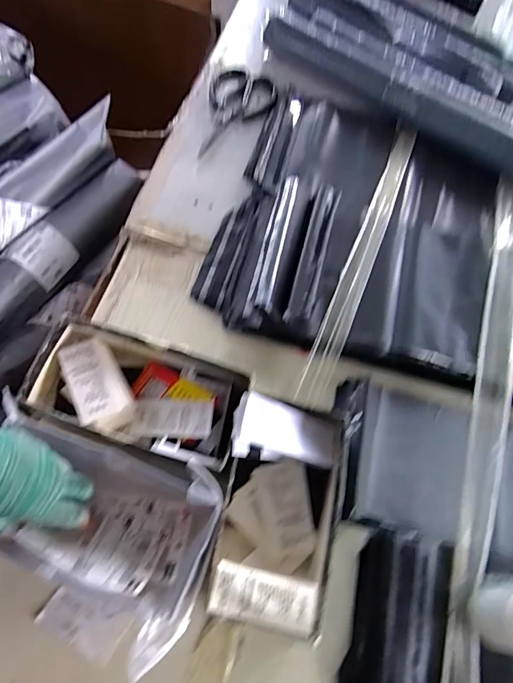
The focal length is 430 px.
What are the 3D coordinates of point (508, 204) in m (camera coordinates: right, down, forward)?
(0.346, -0.183, 0.643)

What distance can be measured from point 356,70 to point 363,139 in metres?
0.115

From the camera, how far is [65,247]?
0.623 m

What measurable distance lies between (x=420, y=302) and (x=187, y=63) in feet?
3.579

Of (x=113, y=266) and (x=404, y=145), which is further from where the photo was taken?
(x=404, y=145)

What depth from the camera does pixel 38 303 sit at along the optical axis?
0.588 metres

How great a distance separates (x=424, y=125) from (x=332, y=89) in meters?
0.149

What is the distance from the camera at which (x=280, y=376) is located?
1.662 ft

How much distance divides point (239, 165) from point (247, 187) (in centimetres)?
3.7

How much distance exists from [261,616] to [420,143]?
0.679 metres

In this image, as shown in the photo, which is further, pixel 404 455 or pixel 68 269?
pixel 68 269

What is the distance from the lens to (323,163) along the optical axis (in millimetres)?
645

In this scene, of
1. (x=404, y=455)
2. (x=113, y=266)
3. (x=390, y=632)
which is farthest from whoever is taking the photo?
(x=113, y=266)

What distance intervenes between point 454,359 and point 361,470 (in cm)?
16.9

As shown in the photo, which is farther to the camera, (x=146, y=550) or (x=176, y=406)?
(x=176, y=406)

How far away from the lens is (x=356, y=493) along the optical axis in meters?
0.442

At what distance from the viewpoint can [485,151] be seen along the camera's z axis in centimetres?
67.2

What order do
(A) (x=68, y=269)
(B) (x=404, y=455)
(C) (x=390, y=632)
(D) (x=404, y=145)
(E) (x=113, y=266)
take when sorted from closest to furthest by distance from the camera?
(C) (x=390, y=632) < (B) (x=404, y=455) < (E) (x=113, y=266) < (A) (x=68, y=269) < (D) (x=404, y=145)

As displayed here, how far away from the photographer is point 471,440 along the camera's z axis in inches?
18.83

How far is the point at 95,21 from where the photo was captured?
1185mm

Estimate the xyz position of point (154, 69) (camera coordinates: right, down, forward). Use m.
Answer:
(-0.290, -0.742, 1.279)

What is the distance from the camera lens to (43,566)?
1.145 ft

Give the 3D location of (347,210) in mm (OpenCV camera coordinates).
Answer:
(115, -163, 588)
